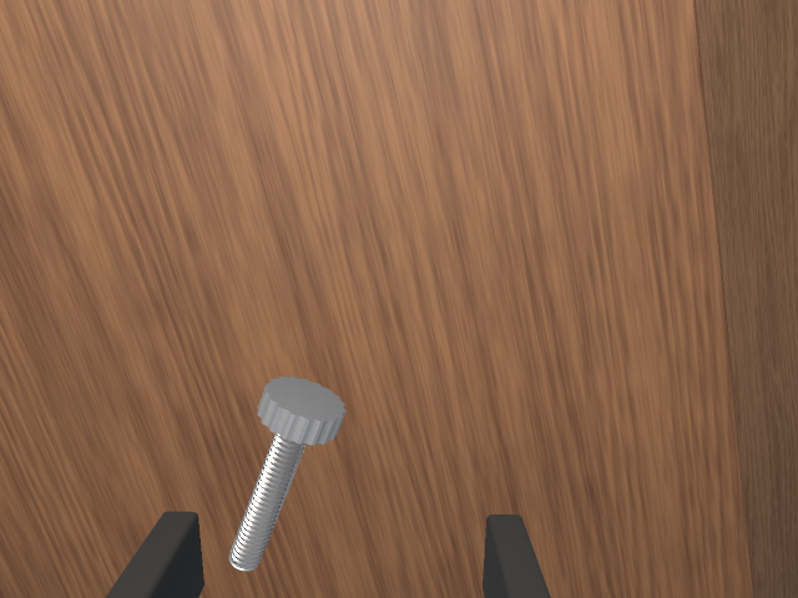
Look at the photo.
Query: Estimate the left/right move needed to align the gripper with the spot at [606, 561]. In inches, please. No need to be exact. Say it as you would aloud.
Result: Four inches to the right.
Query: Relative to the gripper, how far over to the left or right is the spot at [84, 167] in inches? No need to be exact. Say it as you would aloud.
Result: Four inches to the left.
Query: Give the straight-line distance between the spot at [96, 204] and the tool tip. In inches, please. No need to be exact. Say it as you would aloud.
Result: Six inches.
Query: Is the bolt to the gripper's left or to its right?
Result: Left.
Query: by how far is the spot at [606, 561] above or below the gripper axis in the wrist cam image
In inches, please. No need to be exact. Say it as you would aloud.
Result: Three inches down.
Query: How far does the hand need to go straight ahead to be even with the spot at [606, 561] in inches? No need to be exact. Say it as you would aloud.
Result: Three inches.
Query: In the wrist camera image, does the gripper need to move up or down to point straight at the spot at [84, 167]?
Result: Up.
